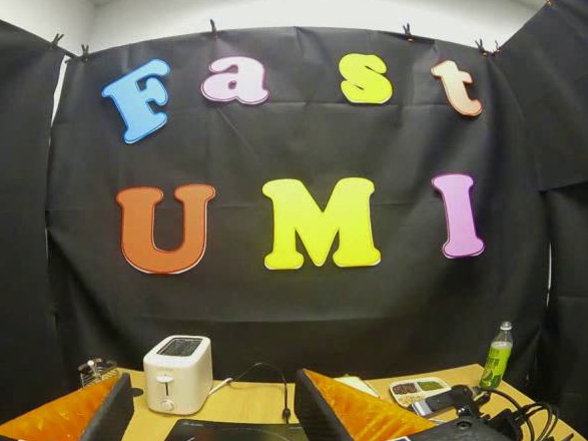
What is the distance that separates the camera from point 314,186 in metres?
1.004

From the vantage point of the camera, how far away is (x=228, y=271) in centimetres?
94.0

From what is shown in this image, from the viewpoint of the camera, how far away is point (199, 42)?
1021 mm

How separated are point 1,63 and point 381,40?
1.422 metres

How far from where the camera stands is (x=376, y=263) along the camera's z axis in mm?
982

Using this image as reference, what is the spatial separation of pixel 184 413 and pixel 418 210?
937 millimetres

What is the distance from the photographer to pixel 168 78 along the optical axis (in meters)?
0.988

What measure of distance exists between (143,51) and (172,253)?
0.899 metres

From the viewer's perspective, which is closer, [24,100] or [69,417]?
[69,417]

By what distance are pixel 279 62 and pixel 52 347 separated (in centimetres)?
138.8

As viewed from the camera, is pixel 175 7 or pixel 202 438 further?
pixel 175 7

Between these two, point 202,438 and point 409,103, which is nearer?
point 202,438

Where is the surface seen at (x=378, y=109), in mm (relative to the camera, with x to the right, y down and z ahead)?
(315, -439, 1051)

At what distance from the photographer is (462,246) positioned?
968mm

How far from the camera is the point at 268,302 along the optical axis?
36.73 inches

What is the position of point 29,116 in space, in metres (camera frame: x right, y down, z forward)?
(-0.858, -0.432, 0.754)

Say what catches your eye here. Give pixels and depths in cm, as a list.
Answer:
- white toaster [178,373]: 57.5 cm

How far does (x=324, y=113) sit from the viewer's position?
103.2 centimetres
